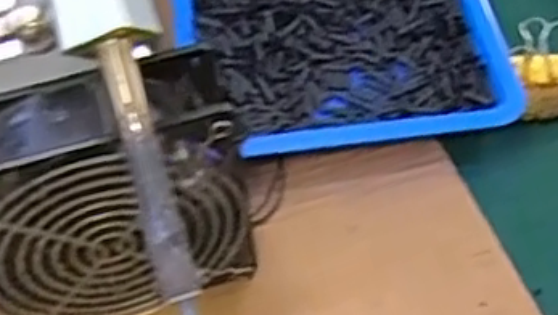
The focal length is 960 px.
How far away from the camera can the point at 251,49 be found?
0.51 metres

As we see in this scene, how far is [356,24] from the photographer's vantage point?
1.790 feet

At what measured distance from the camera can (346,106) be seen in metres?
0.51

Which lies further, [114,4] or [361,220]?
[361,220]

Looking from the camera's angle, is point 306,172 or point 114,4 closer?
point 114,4

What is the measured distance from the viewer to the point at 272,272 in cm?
46.0

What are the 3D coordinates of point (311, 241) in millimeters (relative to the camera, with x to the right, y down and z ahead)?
(16, 41, 470)

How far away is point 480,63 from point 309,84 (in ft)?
0.30

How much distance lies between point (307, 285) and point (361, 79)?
125mm

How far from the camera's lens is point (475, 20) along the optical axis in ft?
1.74

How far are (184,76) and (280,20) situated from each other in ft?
0.51

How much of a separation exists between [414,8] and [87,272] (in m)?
0.25

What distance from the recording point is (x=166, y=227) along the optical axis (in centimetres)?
33.1

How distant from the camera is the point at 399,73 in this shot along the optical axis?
522mm

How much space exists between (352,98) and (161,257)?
209 millimetres

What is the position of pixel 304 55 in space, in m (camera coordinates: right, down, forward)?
(0.014, -0.056, 0.523)

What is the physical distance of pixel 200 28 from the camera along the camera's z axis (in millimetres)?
519

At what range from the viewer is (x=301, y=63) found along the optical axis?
52.0 cm

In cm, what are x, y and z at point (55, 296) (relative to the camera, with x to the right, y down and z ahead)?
(-9.5, 5.9, 41.2)

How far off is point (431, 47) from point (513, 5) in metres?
0.07
